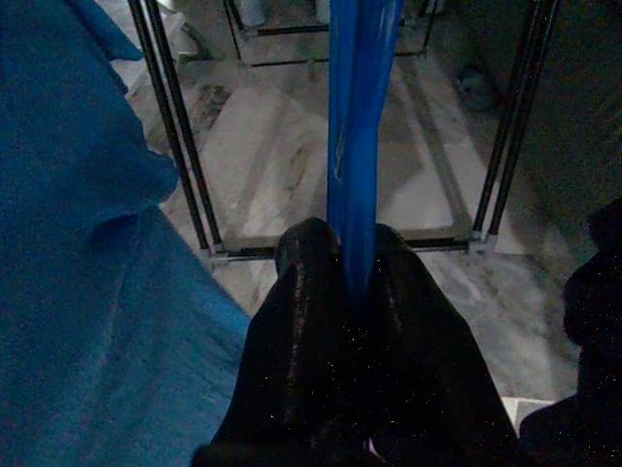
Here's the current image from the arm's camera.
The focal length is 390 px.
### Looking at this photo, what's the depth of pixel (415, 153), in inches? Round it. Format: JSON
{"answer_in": 38}

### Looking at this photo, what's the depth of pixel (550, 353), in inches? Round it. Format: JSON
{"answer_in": 30}

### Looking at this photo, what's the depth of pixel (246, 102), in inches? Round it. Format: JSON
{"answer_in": 43}

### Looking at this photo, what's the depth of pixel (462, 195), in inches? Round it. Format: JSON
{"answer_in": 36}

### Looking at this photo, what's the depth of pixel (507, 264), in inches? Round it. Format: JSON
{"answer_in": 33}

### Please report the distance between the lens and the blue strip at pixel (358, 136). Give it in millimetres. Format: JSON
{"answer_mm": 62}

